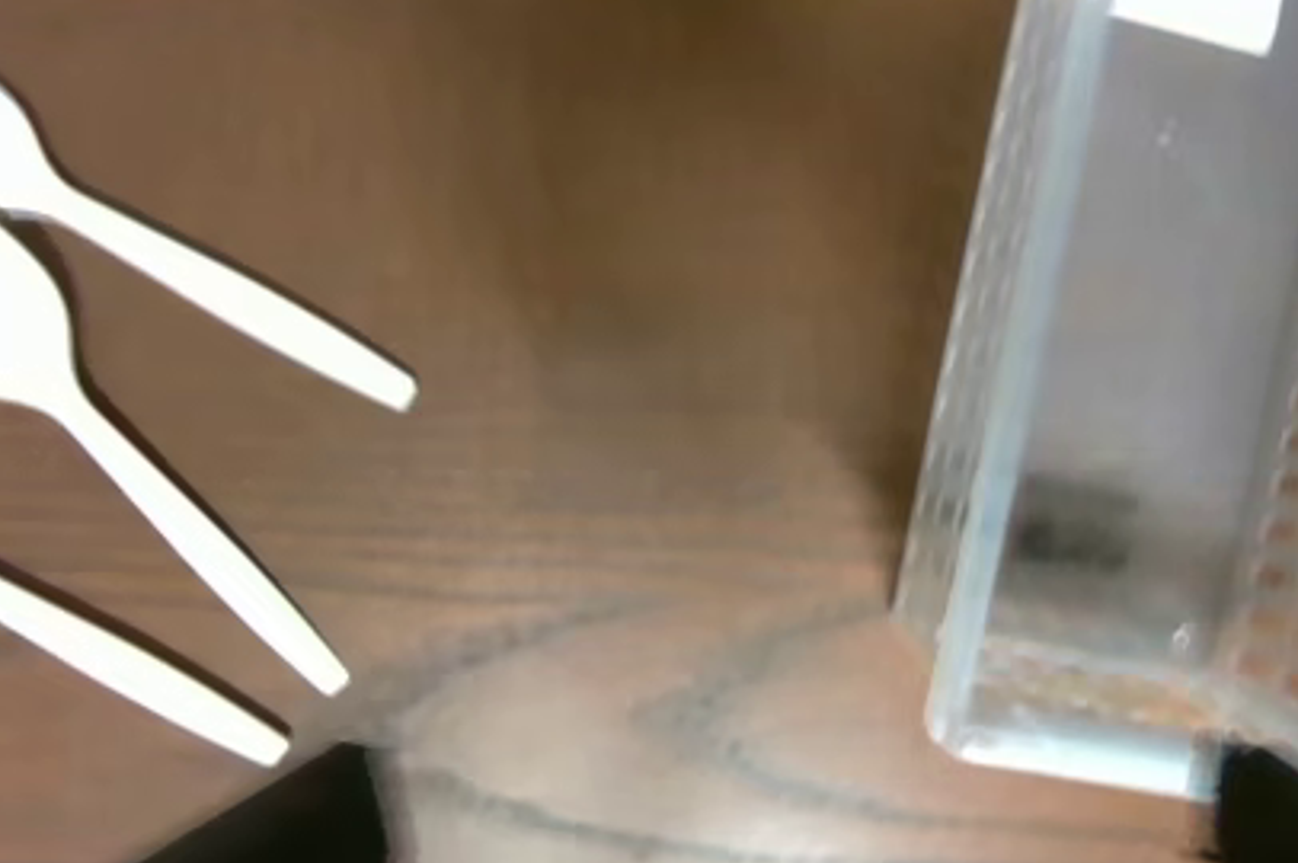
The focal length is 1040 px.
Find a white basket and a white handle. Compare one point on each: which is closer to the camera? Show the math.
White basket: pixel (1296, 218), depth ≈ 31.4 cm
White handle: pixel (209, 548), depth ≈ 27.0 cm
Compare the depths: 27.0 < 31.4
Closer: white handle
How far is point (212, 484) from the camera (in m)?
0.271
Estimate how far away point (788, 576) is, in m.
0.296
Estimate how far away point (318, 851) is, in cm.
8.1
